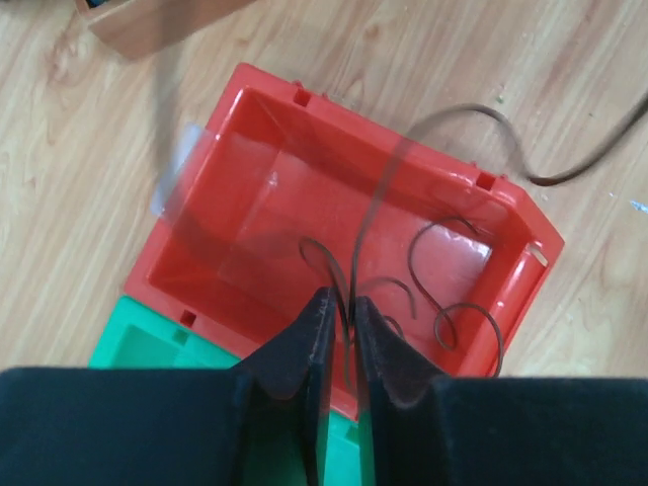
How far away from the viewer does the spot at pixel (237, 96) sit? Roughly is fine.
That's 20cm.
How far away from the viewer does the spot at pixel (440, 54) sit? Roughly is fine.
That's 26cm.
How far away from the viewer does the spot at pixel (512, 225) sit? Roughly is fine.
That's 20cm.
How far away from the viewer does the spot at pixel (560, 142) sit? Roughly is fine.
That's 25cm.
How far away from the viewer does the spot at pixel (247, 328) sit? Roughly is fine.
That's 21cm.
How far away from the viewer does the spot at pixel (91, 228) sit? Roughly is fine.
That's 29cm.
